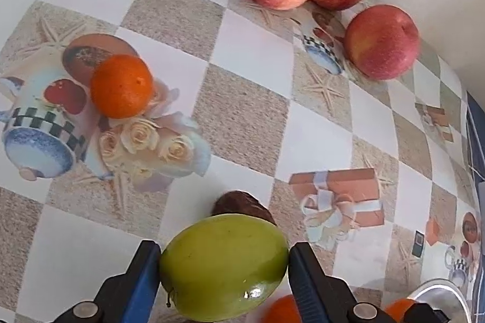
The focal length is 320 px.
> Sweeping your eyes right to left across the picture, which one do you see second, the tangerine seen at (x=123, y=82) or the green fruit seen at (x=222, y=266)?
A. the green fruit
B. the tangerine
B
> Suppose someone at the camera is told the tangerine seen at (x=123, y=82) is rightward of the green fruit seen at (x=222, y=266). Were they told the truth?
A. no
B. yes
A
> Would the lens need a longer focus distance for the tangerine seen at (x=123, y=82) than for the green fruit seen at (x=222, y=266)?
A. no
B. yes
B
